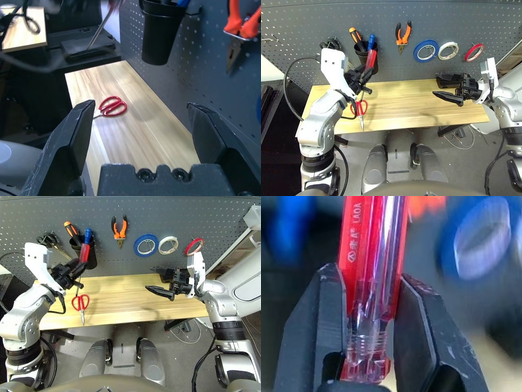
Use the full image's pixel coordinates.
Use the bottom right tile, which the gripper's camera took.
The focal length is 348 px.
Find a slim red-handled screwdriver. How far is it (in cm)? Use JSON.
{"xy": [373, 227], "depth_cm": 11.9}
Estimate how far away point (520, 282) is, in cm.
49.2
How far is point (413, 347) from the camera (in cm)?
9.6
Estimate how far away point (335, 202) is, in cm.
28.1
